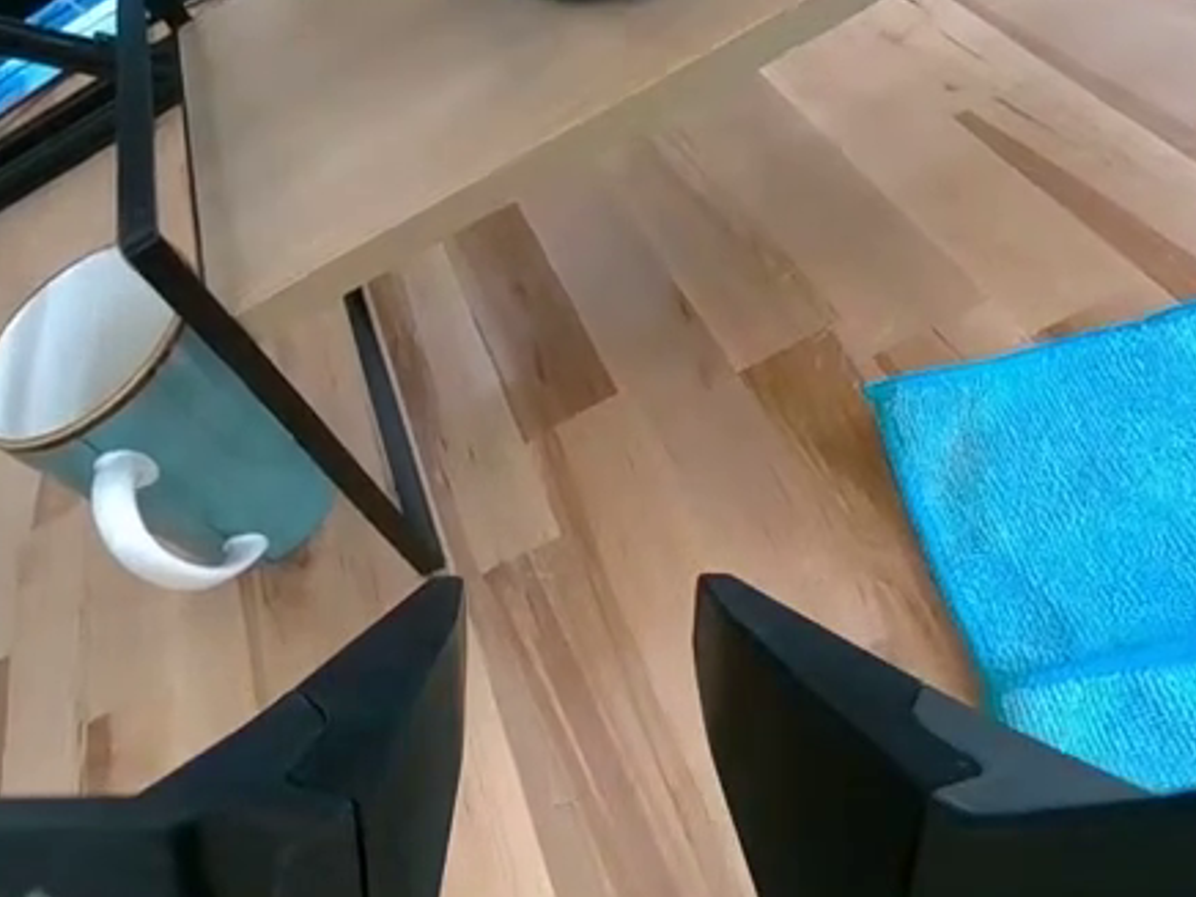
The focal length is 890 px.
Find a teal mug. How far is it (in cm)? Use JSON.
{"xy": [111, 399], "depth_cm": 29.1}
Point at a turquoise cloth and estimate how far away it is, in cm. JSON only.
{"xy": [1134, 459], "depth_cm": 26.8}
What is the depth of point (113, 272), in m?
0.336
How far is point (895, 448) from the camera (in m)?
0.292
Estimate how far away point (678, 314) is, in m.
0.374
